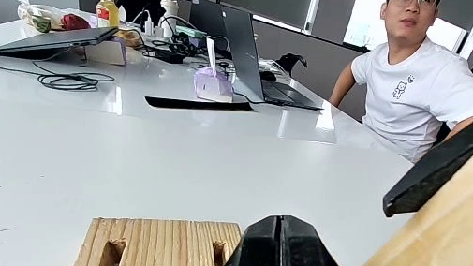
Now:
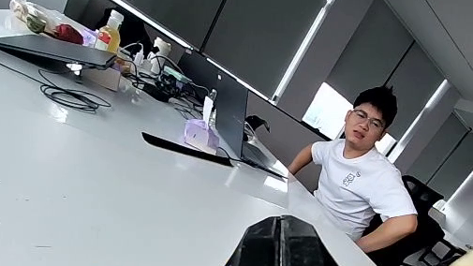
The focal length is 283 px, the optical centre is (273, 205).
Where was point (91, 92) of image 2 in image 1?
[95, 71]
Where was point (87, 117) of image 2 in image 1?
[86, 95]
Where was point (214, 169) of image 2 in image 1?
[231, 118]
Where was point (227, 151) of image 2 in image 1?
[247, 96]
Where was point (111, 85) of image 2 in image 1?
[116, 59]
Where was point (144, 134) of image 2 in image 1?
[148, 98]
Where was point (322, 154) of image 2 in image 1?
[364, 69]
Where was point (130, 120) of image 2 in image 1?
[135, 88]
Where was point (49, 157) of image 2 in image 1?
[35, 141]
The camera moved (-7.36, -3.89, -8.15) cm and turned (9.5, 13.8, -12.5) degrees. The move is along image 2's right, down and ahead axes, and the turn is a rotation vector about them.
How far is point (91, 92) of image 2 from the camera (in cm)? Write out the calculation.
Same point in image 1: (95, 71)
Lens distortion: small
Without the rotation = (95, 71) rotated by (-9.5, -13.8, 12.5) degrees = (37, 60)
Disparity in x = 37 - 91 = -54 px
Pixels from centre = 37 - 273 = -236 px
Depth = (focal length * move right - pixels from centre * move ahead) / disparity = (283 * (-7.36) - (-236) * (-8.15)) / (-54) = (-2082.88 - 1923.4) / (-54) = -4006.28 / (-54) = 74.2 cm
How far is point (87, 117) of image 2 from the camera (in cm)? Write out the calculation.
Same point in image 1: (86, 95)
Lens distortion: small
Without the rotation = (86, 95) rotated by (-9.5, -13.8, 12.5) degrees = (16, 80)
Disparity in x = 16 - 87 = -71 px
Pixels from centre = 16 - 273 = -257 px
Depth = (focal length * move right - pixels from centre * move ahead) / disparity = (283 * (-7.36) - (-257) * (-8.15)) / (-71) = (-2082.88 - 2094.55) / (-71) = -4177.43 / (-71) = 58.8 cm
